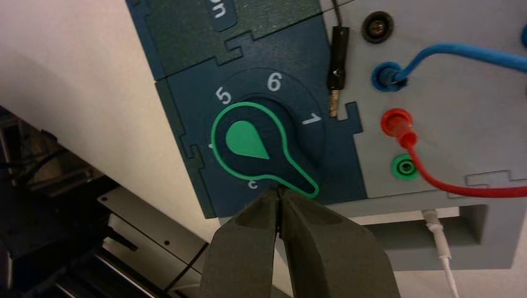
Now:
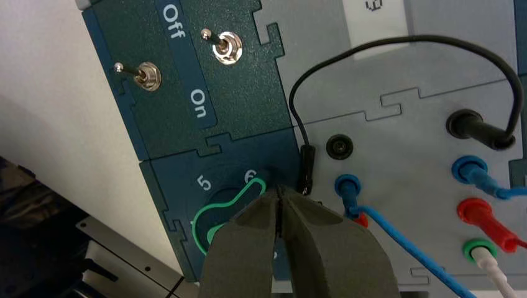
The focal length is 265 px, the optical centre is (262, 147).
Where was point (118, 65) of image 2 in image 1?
out of view
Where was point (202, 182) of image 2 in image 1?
[221, 95]
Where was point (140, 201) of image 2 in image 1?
[158, 158]
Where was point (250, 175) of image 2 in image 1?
[274, 79]
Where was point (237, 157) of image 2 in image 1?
[260, 59]
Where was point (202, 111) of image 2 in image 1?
[221, 9]
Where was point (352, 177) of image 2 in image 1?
[392, 64]
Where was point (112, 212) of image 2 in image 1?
[131, 172]
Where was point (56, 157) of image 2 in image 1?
[77, 118]
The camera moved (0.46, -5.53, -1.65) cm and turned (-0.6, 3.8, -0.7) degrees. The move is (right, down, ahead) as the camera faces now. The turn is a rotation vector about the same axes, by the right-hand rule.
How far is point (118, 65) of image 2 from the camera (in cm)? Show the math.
Same point in image 1: out of view, so can't triangulate
Depth by eye ≈ 13.7 cm
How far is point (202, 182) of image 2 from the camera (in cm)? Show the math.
Same point in image 1: (221, 95)
Lens distortion: small
With the camera's turn undone = (221, 95) rotated by (0.6, -3.8, 0.7) degrees = (203, 91)
Parallax in y = 91 − 182 = -91 px
Pixels from centre = 91 − 147 = -56 px
Depth = (focal length × move down − pixels from centre × move ahead) / parallax = (265 × (-5.53) − (-56) × (-1.65)) / (-91) = (-1465.45 − 92.4) / (-91) = -1557.85 / (-91) = 17.1 cm
